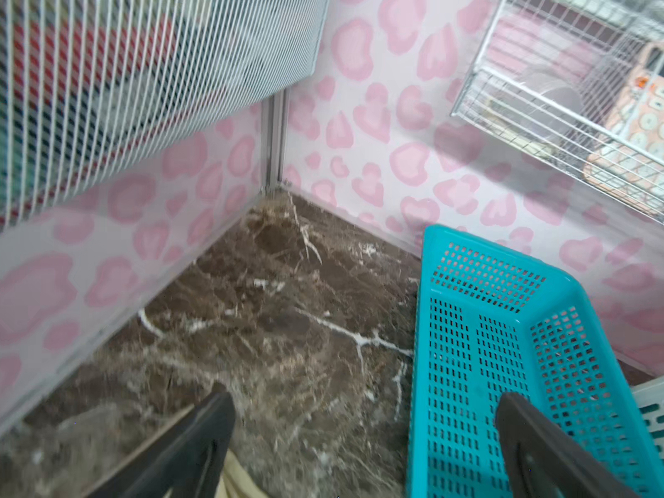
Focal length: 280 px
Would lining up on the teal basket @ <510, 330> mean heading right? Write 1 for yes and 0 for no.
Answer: 1
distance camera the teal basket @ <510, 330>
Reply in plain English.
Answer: The camera is 45.2 centimeters from the teal basket @ <510, 330>.
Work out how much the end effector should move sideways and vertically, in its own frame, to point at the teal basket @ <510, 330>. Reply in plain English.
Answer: The alignment correction needed for the teal basket @ <510, 330> in the gripper's frame is 23.6 centimeters right and 22.9 centimeters down.
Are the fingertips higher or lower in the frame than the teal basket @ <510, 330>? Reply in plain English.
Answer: In the frame, the fingertips appear lower than the teal basket @ <510, 330>.
